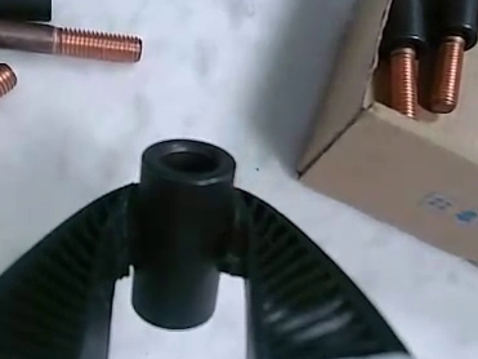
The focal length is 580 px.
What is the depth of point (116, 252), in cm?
11.7
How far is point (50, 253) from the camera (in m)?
0.108
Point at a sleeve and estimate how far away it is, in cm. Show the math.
Position in the image: (184, 229)
Edge pixels: (188, 140), (188, 328)
Span in pixels = 328 - 140 = 188 px
Real span ≈ 4.1 cm
Distance from the camera = focal length · real span / span in pixels = 580 · 4.1 / 188 = 12.6 cm
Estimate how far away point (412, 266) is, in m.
0.186
